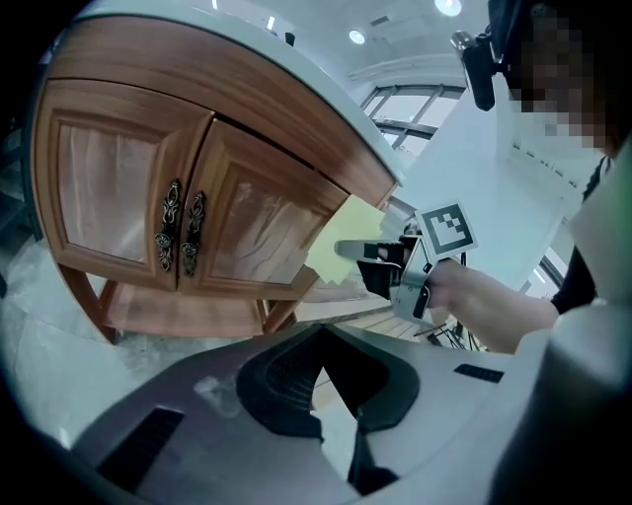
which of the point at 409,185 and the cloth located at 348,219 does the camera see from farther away The point at 409,185 is further.
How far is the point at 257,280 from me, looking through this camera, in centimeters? Somewhere near 28.6 cm.
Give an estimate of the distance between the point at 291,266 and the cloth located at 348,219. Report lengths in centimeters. About 14.6 cm, straight-line.
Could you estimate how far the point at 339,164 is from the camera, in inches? Depth: 7.3 in.
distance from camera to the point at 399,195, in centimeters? Looks like 230.3 cm.
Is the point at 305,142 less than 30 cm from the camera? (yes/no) Yes
